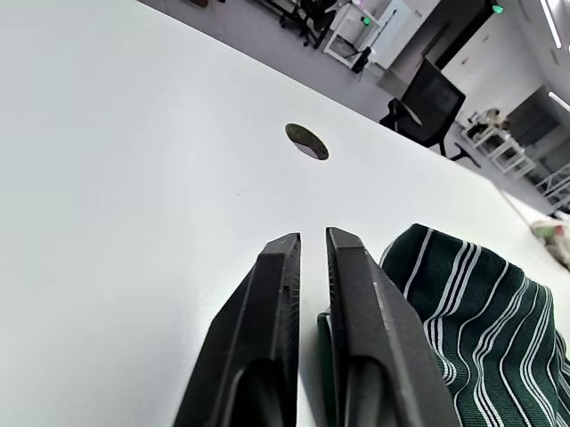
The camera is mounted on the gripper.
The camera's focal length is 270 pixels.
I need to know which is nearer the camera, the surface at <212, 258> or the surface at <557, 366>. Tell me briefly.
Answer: Should be the surface at <212, 258>.
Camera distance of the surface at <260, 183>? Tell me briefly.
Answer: 0.258 metres, roughly.
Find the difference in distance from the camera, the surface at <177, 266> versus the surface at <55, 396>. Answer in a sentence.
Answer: It's 0.059 metres farther away.
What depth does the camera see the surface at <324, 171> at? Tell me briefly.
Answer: Roughly 0.343 metres.
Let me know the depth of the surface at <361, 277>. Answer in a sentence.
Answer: The surface at <361, 277> sits about 0.066 metres away.
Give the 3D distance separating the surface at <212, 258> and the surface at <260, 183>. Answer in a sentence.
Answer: It comes to 0.102 metres.
